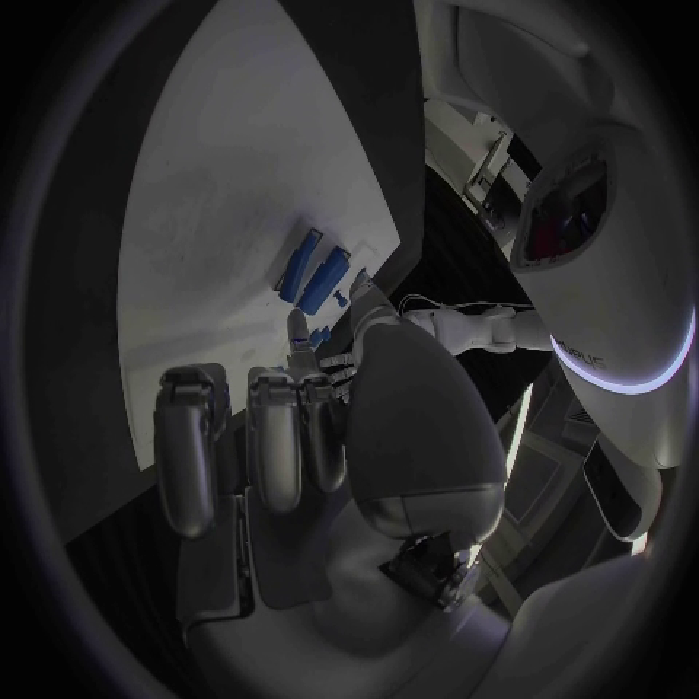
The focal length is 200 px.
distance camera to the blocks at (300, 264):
0.152 metres
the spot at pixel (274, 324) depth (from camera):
0.218 metres
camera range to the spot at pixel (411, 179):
0.216 metres
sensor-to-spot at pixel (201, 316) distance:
0.123 metres
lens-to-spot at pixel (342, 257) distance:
0.180 metres
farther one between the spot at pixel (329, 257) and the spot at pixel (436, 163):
the spot at pixel (436, 163)
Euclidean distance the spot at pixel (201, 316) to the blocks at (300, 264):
0.084 metres
